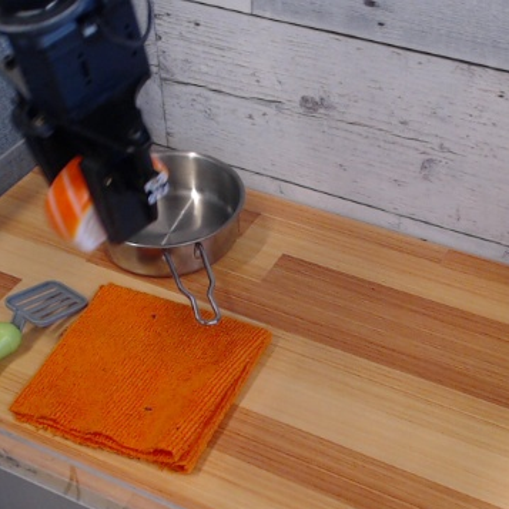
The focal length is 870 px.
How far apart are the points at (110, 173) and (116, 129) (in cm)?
2.0
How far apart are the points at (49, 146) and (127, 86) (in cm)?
5.3
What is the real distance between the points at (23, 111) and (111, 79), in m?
0.055
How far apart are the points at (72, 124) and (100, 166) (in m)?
0.020
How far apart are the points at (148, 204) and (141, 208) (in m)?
0.004
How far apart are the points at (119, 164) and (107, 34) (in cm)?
5.2
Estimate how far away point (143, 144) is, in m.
0.347
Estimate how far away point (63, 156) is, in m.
0.411
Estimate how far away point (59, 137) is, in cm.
39.6
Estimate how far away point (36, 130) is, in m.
0.390
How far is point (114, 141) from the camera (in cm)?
35.0
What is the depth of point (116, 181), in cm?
37.1
